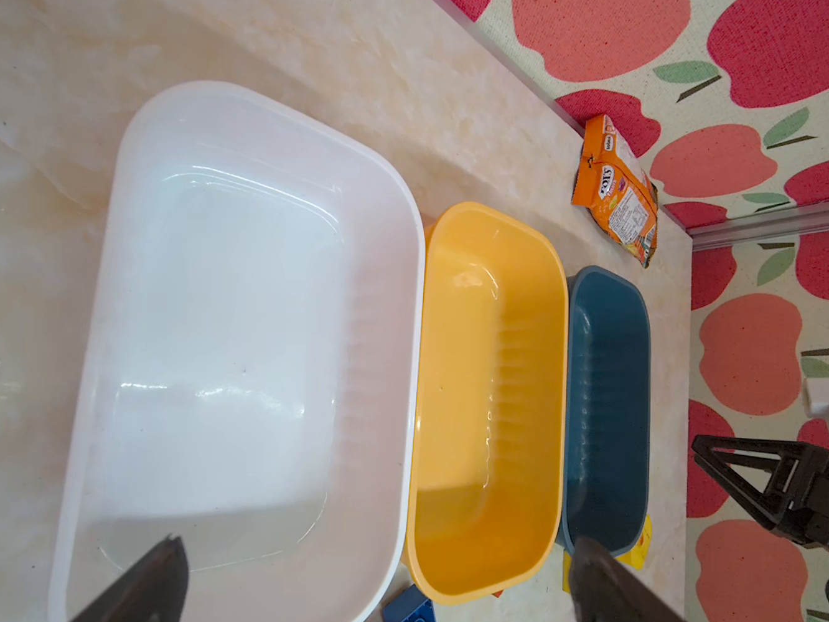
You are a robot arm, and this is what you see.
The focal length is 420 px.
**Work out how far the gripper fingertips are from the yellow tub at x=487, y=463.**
Estimated at 0.308 meters.

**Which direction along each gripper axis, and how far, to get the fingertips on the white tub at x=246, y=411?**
In the end effector's own frame, reaching the white tub at x=246, y=411 takes a move of 0.076 meters left, 0.071 meters down and 0.141 meters forward.

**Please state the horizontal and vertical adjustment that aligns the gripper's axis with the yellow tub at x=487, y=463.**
Move the gripper 0.102 meters right and 0.190 meters down.

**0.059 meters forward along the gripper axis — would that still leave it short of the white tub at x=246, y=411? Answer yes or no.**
Yes.

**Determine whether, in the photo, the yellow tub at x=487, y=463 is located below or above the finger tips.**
The yellow tub at x=487, y=463 appears above the finger tips in the photo.

